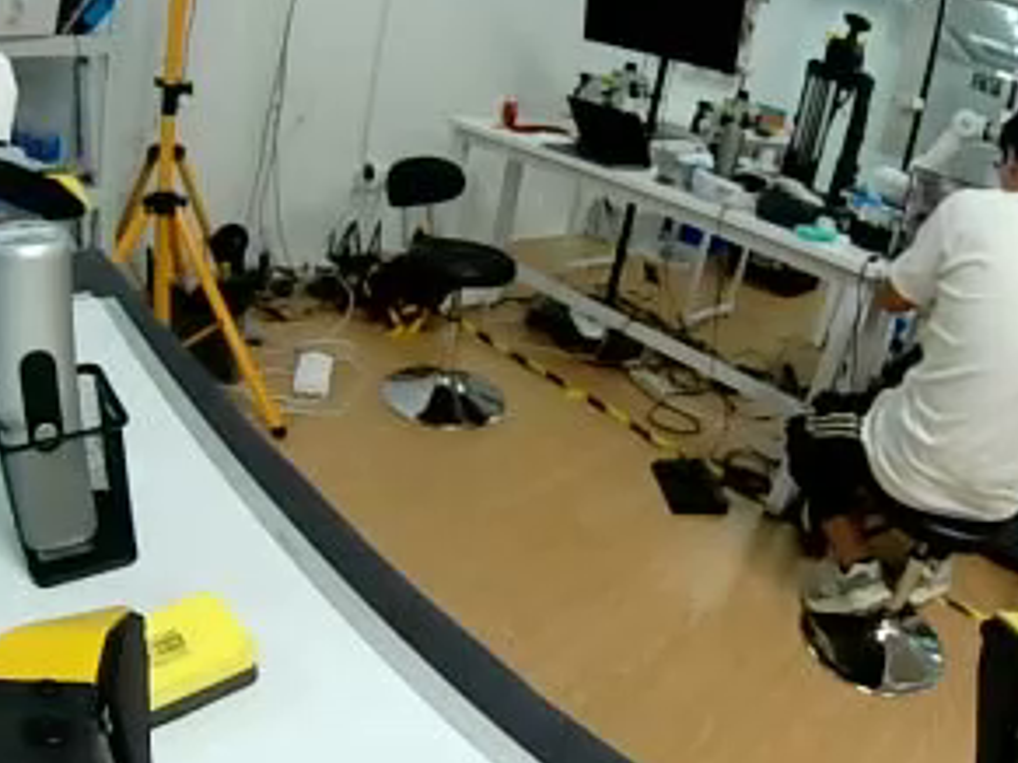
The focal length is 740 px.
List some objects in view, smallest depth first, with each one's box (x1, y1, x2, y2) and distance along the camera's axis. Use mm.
yellow sponge block: [147, 595, 259, 724]; 292 mm
black stool: [381, 158, 514, 427]; 2025 mm

